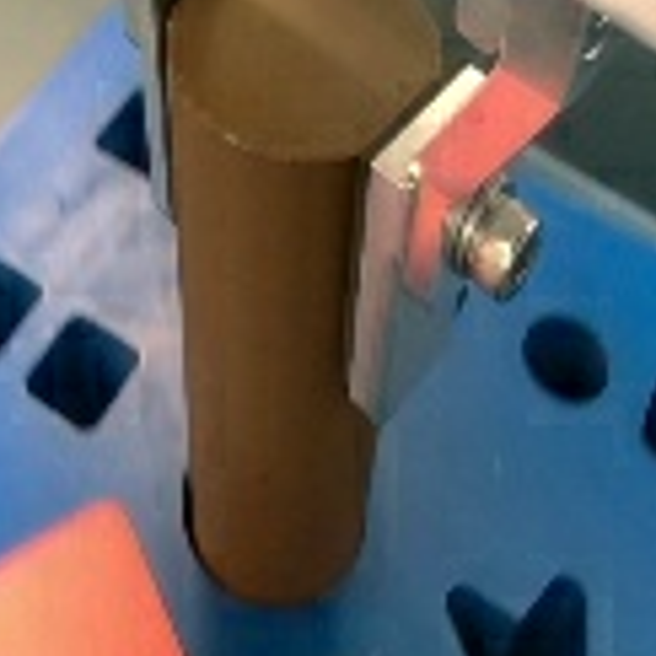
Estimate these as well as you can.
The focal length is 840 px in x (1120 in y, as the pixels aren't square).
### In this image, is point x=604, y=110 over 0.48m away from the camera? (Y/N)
N.

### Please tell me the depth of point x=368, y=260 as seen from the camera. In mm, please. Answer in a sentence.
The z-distance from the camera to point x=368, y=260 is 115mm.

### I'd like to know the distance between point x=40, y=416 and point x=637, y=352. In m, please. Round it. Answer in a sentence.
A straight line from point x=40, y=416 to point x=637, y=352 would be 0.15m long.

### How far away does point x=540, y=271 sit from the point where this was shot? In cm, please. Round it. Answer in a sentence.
From the lens, point x=540, y=271 is about 24cm away.

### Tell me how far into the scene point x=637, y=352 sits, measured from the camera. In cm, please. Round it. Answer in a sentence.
In this image, the depth of point x=637, y=352 is roughly 23cm.

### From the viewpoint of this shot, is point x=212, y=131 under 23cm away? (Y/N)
Y.

